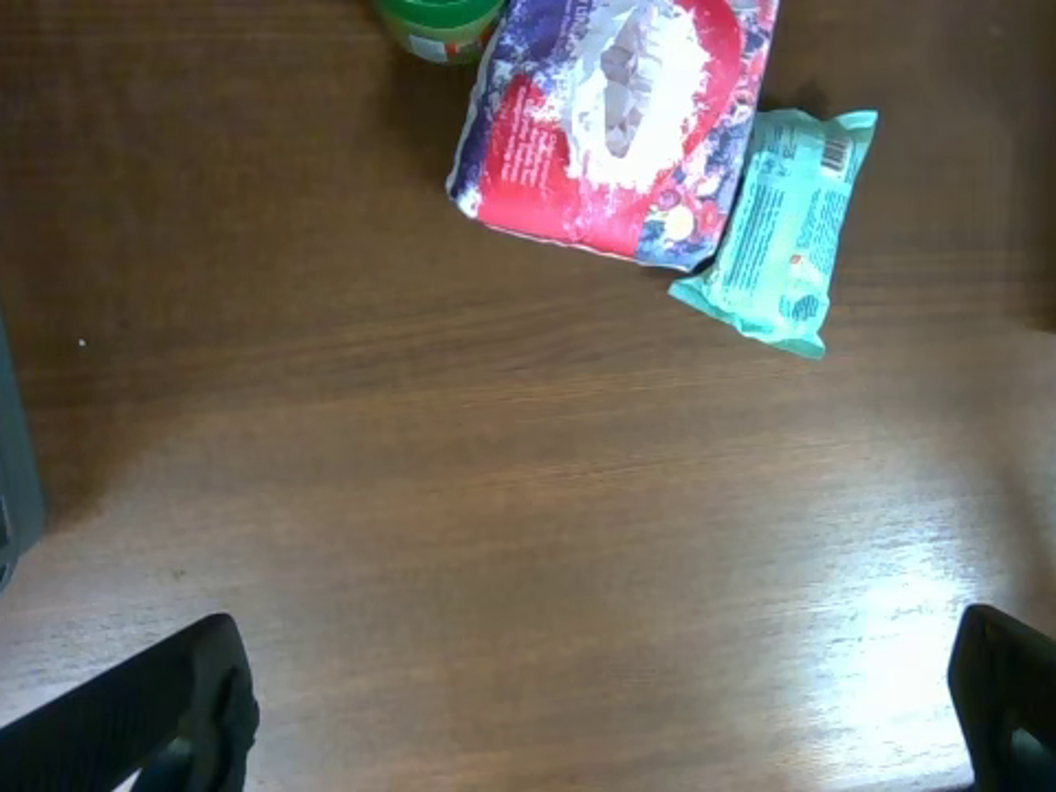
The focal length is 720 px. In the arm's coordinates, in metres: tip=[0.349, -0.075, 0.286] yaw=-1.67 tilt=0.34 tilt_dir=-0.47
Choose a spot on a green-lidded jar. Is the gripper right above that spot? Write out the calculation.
Green-lidded jar: pixel (443, 42)
Spot straight below the gripper: (534, 383)
Offset right in the image ≈ -0.041 m
Offset up in the image ≈ 0.156 m
Image right, in the arm's axes = (cos(yaw), sin(yaw)) = (cos(-1.67), sin(-1.67)) = (-0.099, -0.995)
Image up, in the arm's axes = (-sin(yaw), cos(yaw)) = (0.995, -0.099)
Move = offset right · image right + offset up · image up = -0.041 · (-0.099, -0.995) + 0.156 · (0.995, -0.099) = (0.159, 0.025) m
Target = tip + move = (0.349, -0.075) + (0.159, 0.025) = (0.508, -0.050) m
Length of the move = √(0.159² + 0.025²) = 0.161 m
Lined up (within 0.02 m)? 0.161 ≥ 0.02, so no
